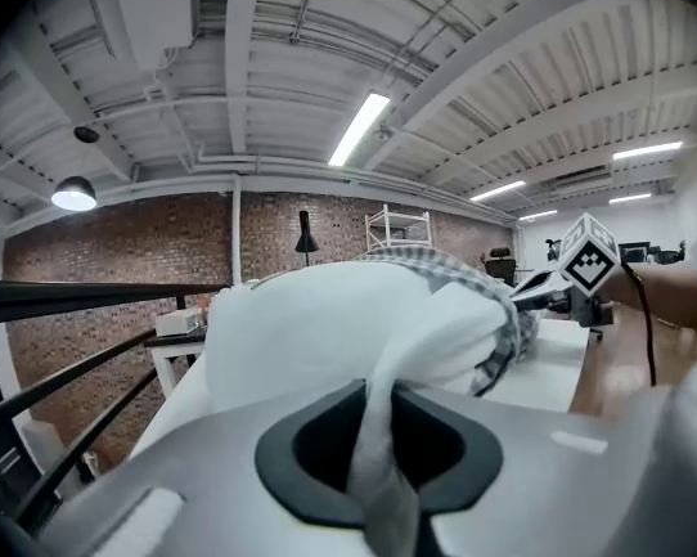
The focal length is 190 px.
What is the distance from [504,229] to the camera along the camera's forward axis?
5.21 meters

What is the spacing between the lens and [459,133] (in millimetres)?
2268

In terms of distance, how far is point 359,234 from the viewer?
340.1cm

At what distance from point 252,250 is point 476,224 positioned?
542.8cm

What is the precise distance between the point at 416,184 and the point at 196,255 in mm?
3836

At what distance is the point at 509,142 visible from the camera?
6.500 feet

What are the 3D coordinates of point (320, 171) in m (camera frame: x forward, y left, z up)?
(2.793, 0.443, 1.635)

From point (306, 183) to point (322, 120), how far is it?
1086 mm

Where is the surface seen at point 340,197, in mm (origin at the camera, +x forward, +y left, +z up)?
(3303, 160, 1426)

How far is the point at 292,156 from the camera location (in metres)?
2.87

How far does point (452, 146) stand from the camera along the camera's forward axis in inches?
102.45

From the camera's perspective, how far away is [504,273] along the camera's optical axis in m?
2.62

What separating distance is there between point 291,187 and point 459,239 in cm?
396.6

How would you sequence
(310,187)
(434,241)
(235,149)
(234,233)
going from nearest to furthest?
(235,149) → (234,233) → (310,187) → (434,241)

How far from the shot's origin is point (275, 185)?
287.3cm

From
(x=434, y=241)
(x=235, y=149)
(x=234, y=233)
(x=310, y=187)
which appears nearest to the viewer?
(x=235, y=149)

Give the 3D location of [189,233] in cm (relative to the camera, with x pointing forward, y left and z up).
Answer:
(242.0, 230.9, 65.8)

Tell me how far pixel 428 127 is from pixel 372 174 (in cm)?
112.1

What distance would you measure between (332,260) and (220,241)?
5.679ft

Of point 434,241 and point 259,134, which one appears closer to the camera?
point 259,134

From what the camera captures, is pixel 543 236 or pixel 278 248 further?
pixel 543 236

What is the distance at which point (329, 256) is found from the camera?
3.19 metres

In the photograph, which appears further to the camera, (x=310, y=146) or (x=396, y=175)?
(x=396, y=175)
